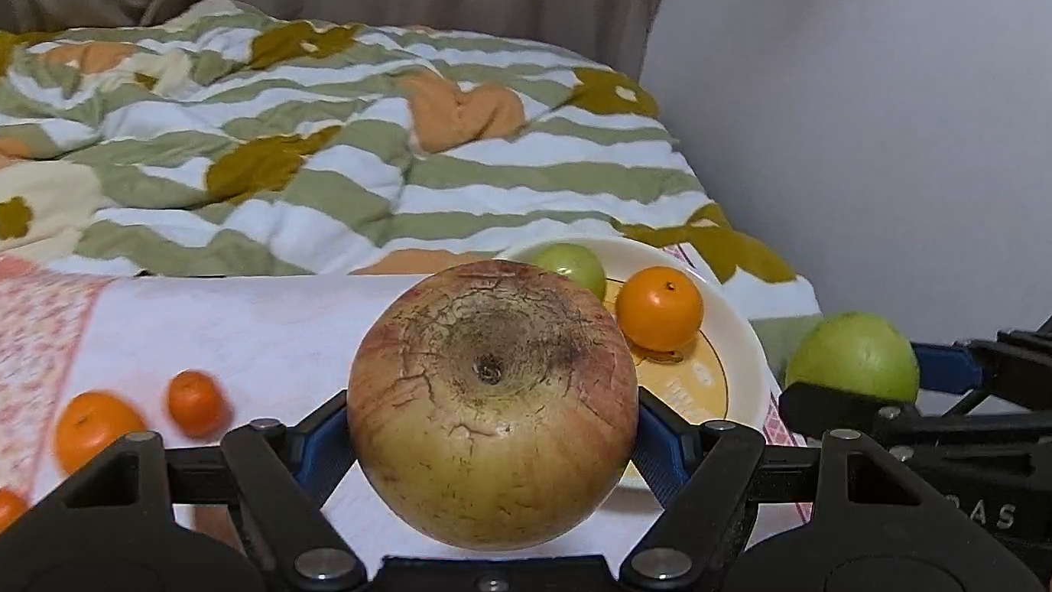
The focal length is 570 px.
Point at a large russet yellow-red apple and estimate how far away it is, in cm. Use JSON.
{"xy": [494, 411], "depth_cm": 10.8}
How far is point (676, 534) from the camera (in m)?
0.07
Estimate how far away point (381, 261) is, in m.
0.65
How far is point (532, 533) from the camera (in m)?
0.11
